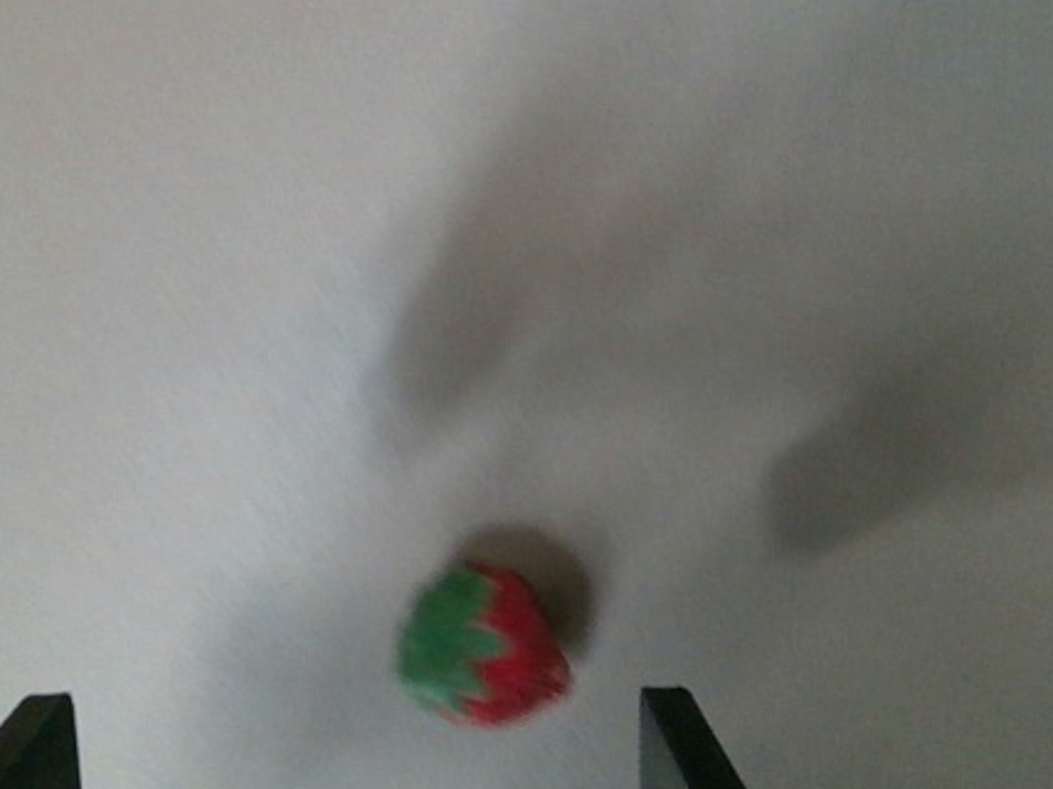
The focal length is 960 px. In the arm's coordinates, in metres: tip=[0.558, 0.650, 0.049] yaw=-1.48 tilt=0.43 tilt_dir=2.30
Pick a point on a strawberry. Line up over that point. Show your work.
Strawberry: pixel (484, 662)
Spot straight below the gripper: (425, 593)
Offset right in the image ≈ 0.015 m
Offset up in the image ≈ -0.005 m
Image right, in the arm's axes = (cos(yaw), sin(yaw)) = (cos(-1.48), sin(-1.48)) = (0.091, -0.996)
Image up, in the arm's axes = (-sin(yaw), cos(yaw)) = (0.996, 0.091)
Move = offset right × image right + offset up × image up = 0.015 × (0.091, -0.996) + (-0.005) × (0.996, 0.091) = (-0.004, -0.015) m
Target = tip + move = (0.558, 0.650) + (-0.004, -0.015) = (0.554, 0.635) m
Length of the move = √((-0.004)² + (-0.015)²) = 0.016 m
Lined up already (within 0.02 m)? 0.016 < 0.02, so yes
